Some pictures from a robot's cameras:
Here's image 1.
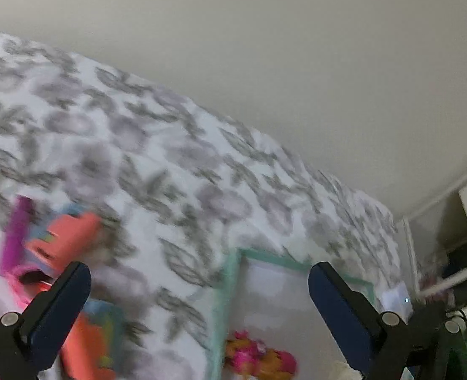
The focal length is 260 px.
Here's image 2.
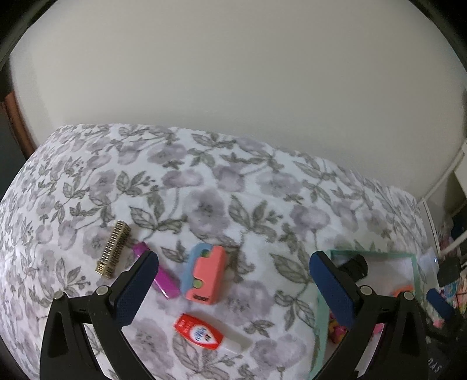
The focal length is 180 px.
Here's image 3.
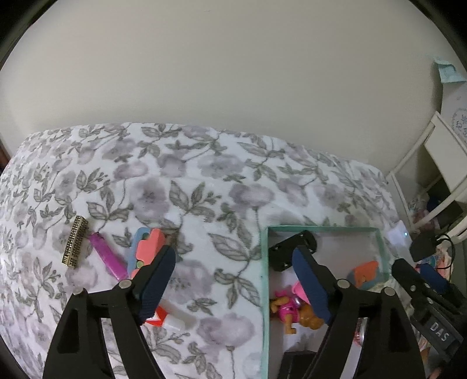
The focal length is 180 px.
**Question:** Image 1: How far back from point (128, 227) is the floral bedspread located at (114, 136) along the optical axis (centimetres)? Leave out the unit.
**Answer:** 4.5

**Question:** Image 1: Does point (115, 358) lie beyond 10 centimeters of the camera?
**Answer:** yes

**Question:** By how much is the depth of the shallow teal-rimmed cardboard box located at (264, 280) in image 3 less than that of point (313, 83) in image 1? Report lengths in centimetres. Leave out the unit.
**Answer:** 16.4

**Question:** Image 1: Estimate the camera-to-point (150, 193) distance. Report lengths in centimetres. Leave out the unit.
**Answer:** 26.1

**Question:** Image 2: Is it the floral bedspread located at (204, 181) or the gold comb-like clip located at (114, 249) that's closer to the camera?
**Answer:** gold comb-like clip

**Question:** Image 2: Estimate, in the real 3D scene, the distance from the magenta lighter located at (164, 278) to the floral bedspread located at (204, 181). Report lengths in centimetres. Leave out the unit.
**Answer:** 15.9

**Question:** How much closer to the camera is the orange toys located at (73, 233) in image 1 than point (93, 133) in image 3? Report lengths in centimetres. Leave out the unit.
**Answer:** 13.1

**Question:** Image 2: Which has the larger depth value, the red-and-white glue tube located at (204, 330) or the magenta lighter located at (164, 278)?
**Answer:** magenta lighter

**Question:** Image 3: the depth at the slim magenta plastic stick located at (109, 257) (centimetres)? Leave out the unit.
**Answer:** 18.3

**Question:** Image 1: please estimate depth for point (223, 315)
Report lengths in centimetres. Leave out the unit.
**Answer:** 20.7

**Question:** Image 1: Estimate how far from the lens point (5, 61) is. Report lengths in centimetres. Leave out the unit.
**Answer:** 24.6

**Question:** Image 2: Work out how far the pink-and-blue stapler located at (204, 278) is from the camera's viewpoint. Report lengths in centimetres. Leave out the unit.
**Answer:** 17.7

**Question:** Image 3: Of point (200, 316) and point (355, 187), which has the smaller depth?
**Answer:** point (200, 316)

